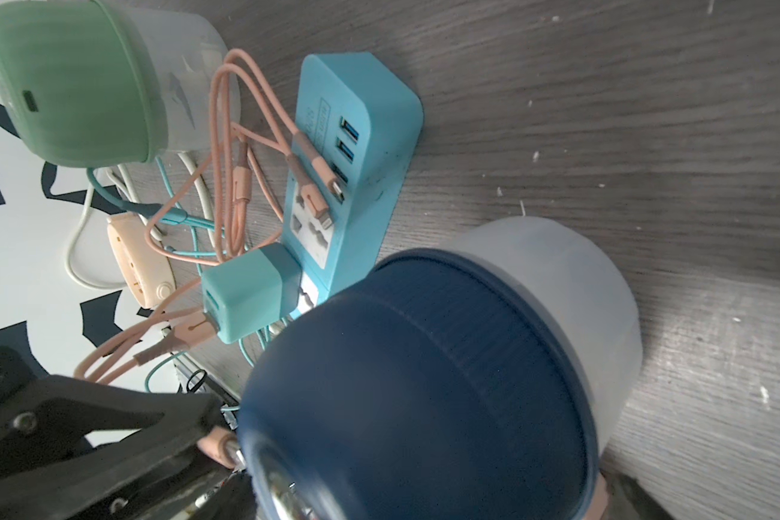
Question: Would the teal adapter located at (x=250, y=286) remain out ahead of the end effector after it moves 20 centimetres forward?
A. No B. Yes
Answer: A

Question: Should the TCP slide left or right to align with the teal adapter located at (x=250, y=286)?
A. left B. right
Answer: A

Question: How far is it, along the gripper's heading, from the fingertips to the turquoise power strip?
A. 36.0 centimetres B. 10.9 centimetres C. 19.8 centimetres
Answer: B

